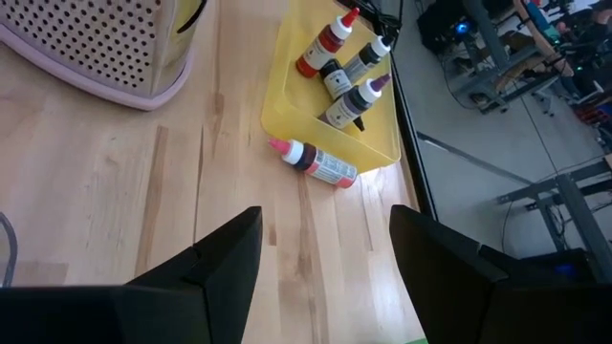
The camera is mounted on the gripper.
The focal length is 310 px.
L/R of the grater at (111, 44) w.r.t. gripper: left
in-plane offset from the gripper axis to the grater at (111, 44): left: 16.1 cm / up: 6.2 cm
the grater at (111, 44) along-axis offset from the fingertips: 16.4 cm
